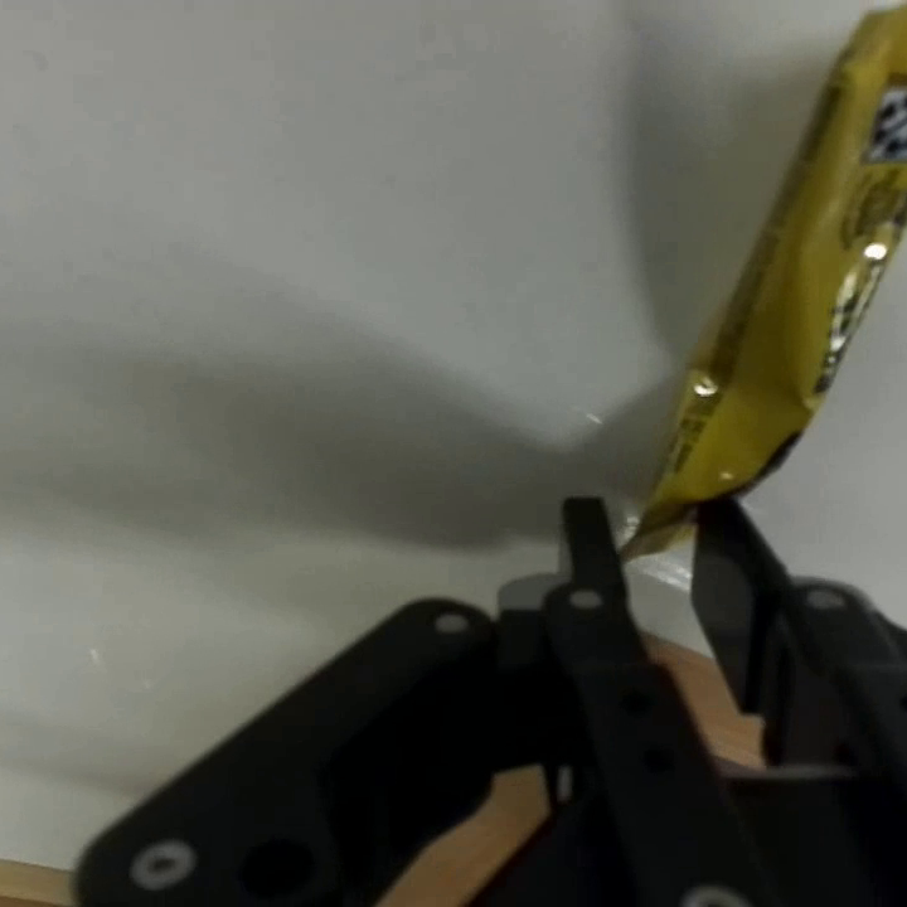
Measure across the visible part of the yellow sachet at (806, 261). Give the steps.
Actual size ≈ 1.9 cm
Edges: (760, 236), (871, 298)
Size in pixels = √((871 − 760)² + (298 − 236)²) = 127 px
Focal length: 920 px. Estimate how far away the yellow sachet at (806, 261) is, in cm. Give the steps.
Depth = focal length × actual size ÷ size in pixels = 920 × 1.9 ÷ 127 = 13.8 cm
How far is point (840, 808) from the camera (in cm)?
9.1
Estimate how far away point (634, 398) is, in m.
0.165
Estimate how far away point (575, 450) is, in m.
0.172
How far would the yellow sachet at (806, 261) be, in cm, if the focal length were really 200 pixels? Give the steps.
Depth = focal length × actual size ÷ size in pixels = 200 × 1.9 ÷ 127 = 3.0 cm
